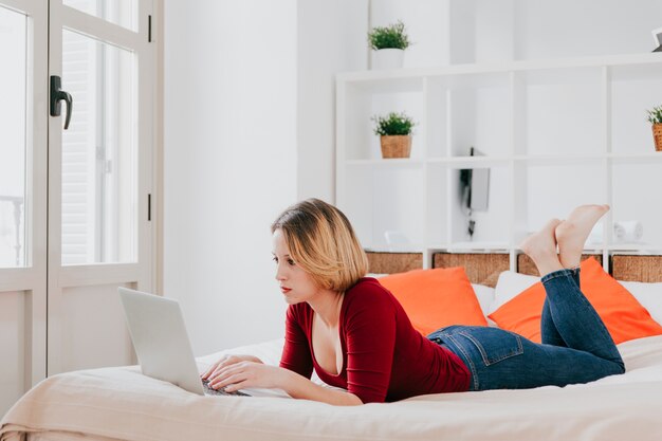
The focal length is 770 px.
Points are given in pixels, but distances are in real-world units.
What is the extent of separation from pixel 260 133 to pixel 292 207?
164 centimetres

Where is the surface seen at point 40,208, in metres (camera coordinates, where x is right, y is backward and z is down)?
(-0.96, -2.56, -0.04)

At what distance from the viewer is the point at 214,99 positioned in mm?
3410

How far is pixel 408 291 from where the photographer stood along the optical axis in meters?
2.96

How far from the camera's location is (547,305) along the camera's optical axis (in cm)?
219

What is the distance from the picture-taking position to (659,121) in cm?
323

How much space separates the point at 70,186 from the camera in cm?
274

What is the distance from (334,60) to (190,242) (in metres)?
1.09

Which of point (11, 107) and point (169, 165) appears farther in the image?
point (169, 165)

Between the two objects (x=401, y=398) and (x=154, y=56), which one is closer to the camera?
(x=401, y=398)

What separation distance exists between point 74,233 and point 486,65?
187 cm

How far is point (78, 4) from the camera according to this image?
2.80m

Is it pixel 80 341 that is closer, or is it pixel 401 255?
pixel 80 341

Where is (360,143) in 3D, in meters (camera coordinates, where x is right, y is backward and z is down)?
(0.14, -3.82, -0.38)

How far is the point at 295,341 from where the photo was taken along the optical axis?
6.24 feet

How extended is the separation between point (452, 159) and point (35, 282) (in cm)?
181

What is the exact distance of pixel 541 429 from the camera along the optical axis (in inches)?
49.6

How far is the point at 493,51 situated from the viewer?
17.9ft

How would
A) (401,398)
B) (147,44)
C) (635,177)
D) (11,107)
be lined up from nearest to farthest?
(401,398)
(11,107)
(147,44)
(635,177)

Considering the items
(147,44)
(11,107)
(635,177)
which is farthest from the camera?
(635,177)

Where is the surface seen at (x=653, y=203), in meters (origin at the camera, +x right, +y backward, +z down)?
(2.28, -5.48, -0.12)

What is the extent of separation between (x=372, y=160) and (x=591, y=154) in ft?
3.11

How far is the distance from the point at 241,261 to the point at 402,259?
721 mm
